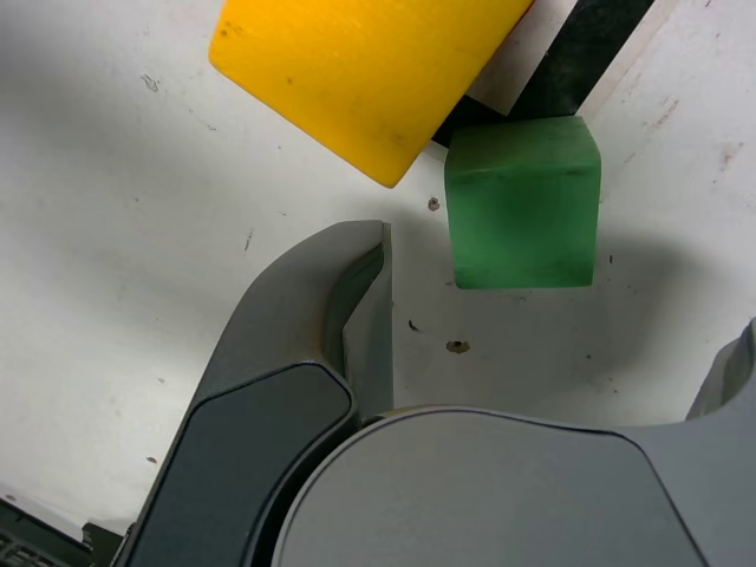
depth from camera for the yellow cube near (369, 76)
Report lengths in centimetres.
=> 7.5
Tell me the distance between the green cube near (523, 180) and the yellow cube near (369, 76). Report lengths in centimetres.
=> 6.0
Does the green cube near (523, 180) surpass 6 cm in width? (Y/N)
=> N
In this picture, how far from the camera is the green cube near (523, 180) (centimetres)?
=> 12.0
